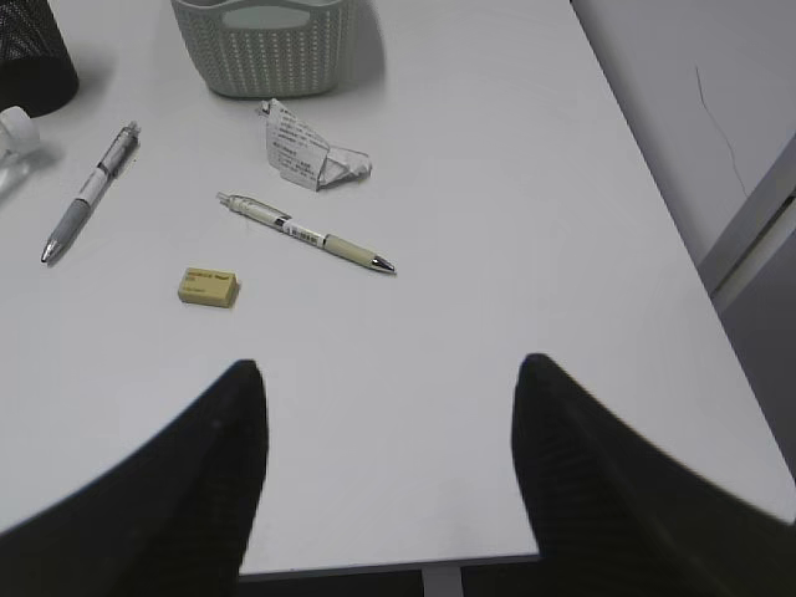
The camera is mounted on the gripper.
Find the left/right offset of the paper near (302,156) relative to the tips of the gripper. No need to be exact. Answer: left: 6cm
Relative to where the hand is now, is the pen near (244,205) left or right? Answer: left
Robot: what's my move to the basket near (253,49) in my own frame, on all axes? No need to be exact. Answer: left: 10cm / up: 4cm / forward: 42cm
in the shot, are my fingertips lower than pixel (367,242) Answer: yes
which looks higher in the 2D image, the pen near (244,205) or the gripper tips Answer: the pen near (244,205)
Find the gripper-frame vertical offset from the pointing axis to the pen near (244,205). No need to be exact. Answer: down: 6cm
